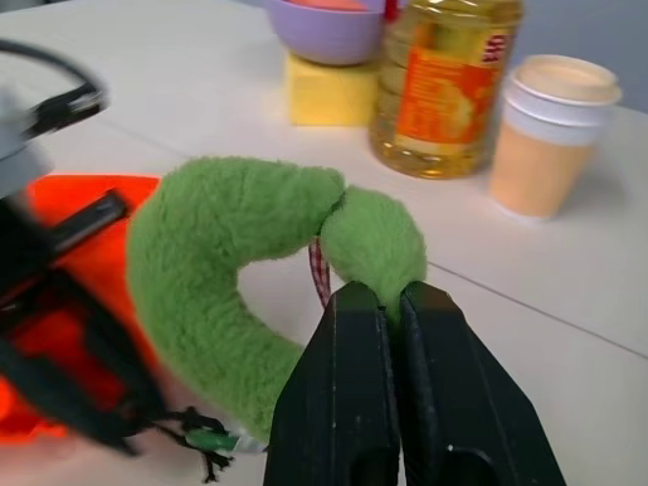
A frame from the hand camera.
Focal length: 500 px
The z-distance from the camera to the spot at pixel 139,155 is 16 inches.
Comparing the spot at pixel 195,243 with the spot at pixel 154,141, the object at greater depth is the spot at pixel 154,141.
The camera's distance to the spot at pixel 482,180 is greater than its distance to the spot at pixel 156,311 by 12 inches.
The range offset of the spot at pixel 366,54 beyond the spot at pixel 540,67 is 4 inches.
